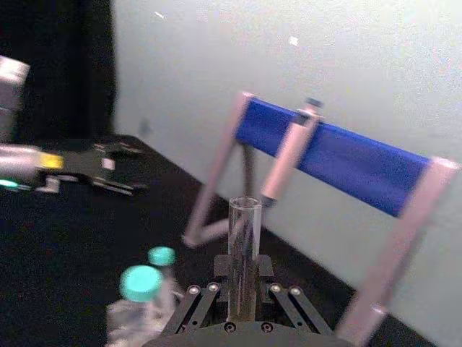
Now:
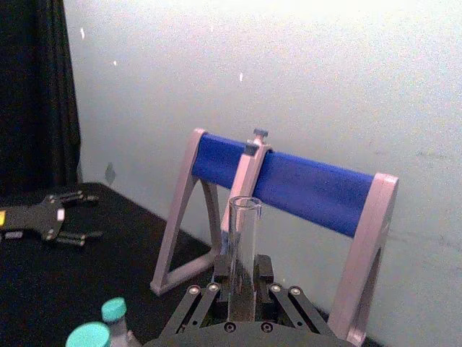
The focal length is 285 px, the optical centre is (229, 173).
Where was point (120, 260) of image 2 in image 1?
[157, 212]
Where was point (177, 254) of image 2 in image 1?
[212, 212]
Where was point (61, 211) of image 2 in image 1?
[109, 161]
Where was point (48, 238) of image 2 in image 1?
[98, 184]
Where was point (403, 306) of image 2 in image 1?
[430, 287]
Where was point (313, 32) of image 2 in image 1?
out of view
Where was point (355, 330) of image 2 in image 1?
[378, 304]
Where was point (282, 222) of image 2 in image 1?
[317, 193]
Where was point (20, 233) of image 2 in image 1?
[72, 177]
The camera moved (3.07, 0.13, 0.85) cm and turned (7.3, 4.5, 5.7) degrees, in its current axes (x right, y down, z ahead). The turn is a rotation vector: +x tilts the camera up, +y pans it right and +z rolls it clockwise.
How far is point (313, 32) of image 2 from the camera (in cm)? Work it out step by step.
Same point in image 1: out of view, so can't triangulate
Depth ~ 40.8 cm
